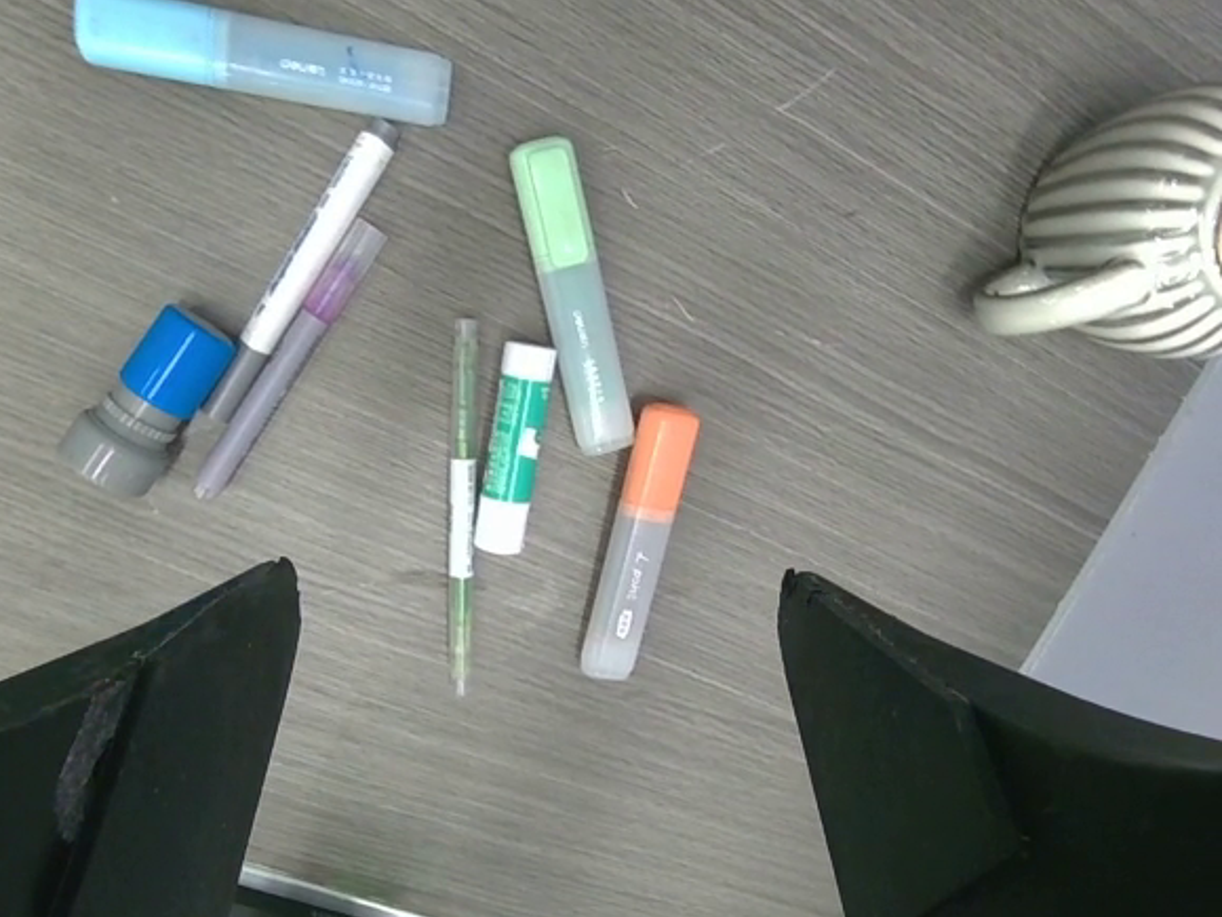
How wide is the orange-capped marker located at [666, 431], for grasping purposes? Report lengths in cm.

2.1

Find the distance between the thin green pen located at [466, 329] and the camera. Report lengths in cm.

31.1

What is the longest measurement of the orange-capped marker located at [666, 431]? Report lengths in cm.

11.7

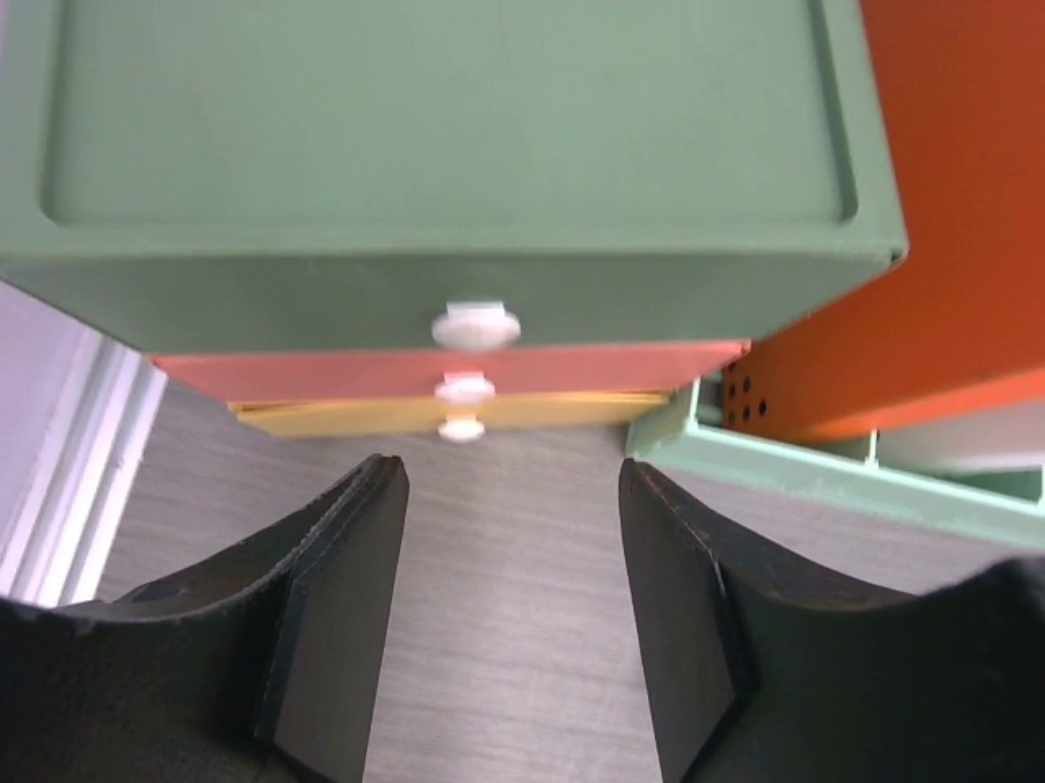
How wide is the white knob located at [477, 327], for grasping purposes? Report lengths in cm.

2.1

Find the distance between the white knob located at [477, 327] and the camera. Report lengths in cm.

15.6

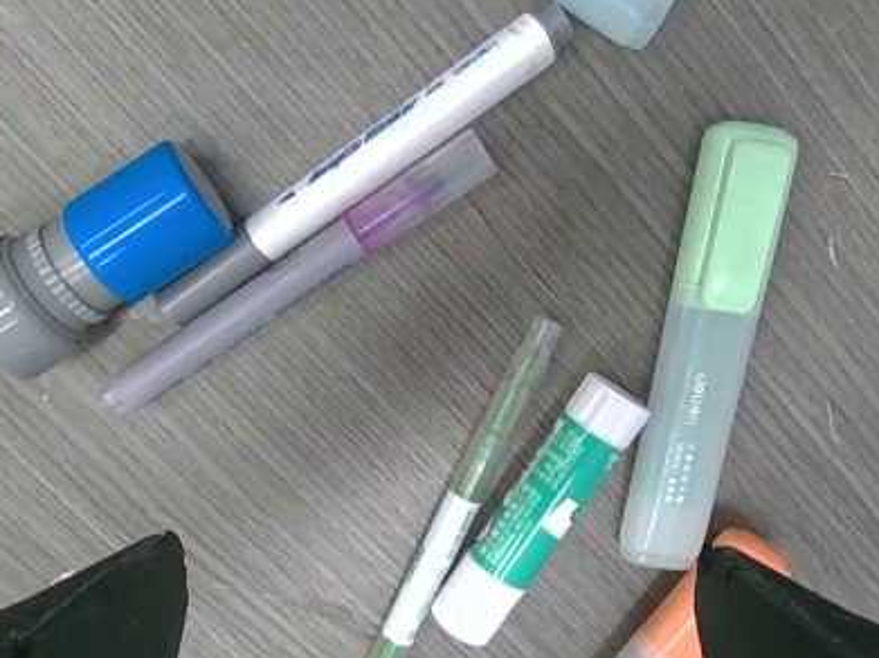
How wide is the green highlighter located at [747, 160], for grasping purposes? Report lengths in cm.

2.2

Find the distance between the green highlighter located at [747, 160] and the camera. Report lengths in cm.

21.0

